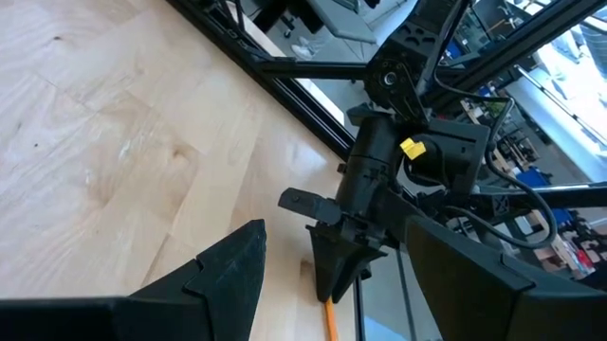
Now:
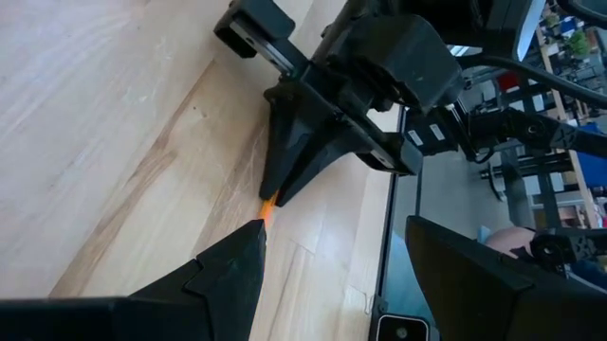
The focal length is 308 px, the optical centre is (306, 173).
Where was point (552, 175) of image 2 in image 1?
[517, 219]
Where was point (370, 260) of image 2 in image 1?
out of view
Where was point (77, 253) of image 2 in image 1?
out of view
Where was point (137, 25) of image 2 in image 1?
[96, 227]
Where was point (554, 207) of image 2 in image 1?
[530, 250]
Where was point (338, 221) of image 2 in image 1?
out of view
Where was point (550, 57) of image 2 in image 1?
[478, 118]
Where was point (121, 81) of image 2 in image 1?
[83, 285]
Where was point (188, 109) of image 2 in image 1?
hidden
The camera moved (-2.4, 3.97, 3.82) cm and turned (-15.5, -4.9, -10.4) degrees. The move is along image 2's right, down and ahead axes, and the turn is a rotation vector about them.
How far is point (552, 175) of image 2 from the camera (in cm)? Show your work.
Match in image 1: (517, 219)
Lens distortion: small
Corrected for the turn = (517, 219) rotated by (15.5, 4.9, 10.4) degrees = (548, 177)
Shift in x = 548 - 552 = -4 px, too small to triangulate
Depth ≈ 329.3 cm
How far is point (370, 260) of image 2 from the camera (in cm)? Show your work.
Match in image 1: out of view, so can't triangulate
Depth ≈ 29.5 cm
